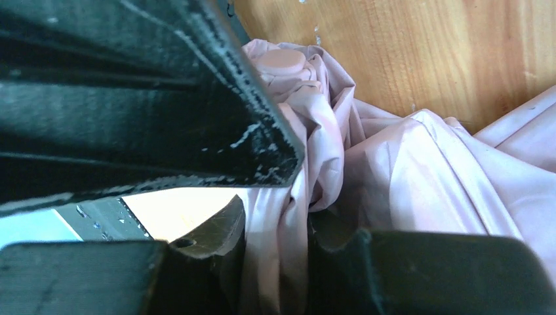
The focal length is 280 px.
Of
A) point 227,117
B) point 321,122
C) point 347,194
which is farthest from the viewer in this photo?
point 347,194

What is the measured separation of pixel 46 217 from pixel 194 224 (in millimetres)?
225

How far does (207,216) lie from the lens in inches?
8.24

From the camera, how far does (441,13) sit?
9.3 cm

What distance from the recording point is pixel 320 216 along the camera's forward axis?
95 millimetres

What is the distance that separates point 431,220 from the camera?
0.254 feet

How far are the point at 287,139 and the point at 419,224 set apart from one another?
1.78 inches

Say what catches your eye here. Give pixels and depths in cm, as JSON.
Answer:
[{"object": "umbrella fabric", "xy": [278, 243], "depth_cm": 8.1}]

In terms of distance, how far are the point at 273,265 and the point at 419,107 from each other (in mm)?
83

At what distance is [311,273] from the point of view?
74mm

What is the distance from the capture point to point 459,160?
0.084 metres

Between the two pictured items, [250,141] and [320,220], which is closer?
[250,141]

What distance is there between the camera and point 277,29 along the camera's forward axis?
116mm

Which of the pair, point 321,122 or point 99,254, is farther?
point 321,122

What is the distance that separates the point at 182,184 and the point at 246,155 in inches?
0.60

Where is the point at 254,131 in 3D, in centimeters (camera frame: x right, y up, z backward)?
(-0.4, 0.5, -5.9)

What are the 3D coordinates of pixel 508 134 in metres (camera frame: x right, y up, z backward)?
(0.079, 0.007, -0.094)

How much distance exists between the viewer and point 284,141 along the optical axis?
64 millimetres
